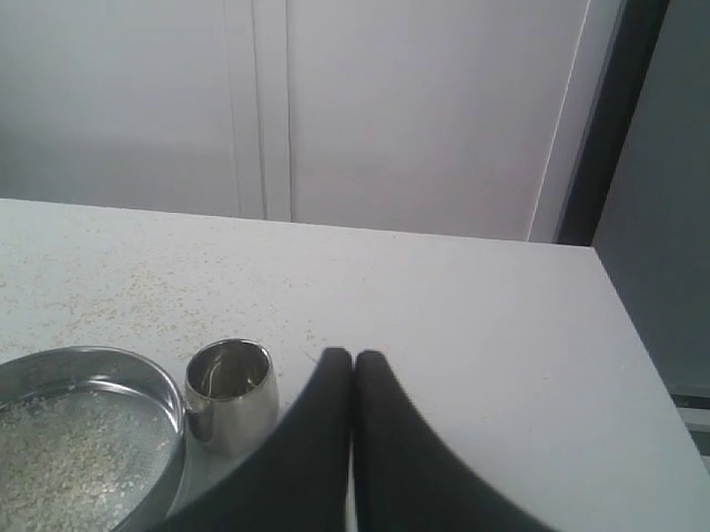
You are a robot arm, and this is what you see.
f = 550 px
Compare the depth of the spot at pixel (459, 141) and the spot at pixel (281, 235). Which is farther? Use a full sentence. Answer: From the camera's viewpoint, the farther of the spot at pixel (459, 141) and the spot at pixel (281, 235) is the spot at pixel (459, 141).
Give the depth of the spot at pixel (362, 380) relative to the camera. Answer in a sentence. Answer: The camera's distance to the spot at pixel (362, 380) comes out to 9.9 centimeters.
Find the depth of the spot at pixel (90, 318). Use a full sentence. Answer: The camera is separated from the spot at pixel (90, 318) by 62.1 centimeters.
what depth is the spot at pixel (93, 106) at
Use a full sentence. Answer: The spot at pixel (93, 106) lies at roughly 108.3 centimeters from the camera.
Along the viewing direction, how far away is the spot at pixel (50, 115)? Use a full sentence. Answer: The camera sees the spot at pixel (50, 115) at a depth of 111.2 centimeters.
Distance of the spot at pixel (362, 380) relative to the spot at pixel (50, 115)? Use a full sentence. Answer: A straight line from the spot at pixel (50, 115) to the spot at pixel (362, 380) would be 121.7 centimeters long.
